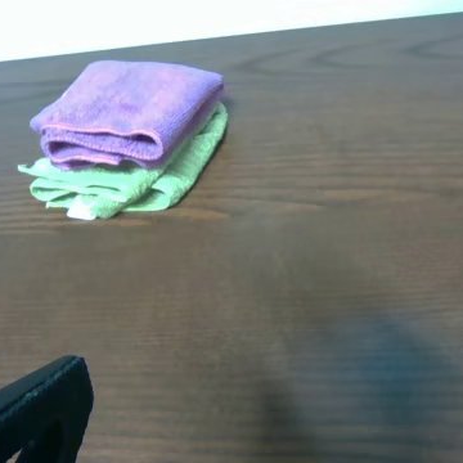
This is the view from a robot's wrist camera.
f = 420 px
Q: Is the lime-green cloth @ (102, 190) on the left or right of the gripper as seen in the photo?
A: My answer: left.
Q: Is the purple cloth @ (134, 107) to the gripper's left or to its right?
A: Pretty sure it's left.
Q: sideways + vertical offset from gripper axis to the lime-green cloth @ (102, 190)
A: Move the gripper 13.1cm left and 3.7cm down.
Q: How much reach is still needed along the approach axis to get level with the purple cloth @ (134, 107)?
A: 24.9cm.
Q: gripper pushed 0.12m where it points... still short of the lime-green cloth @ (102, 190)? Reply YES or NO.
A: YES.
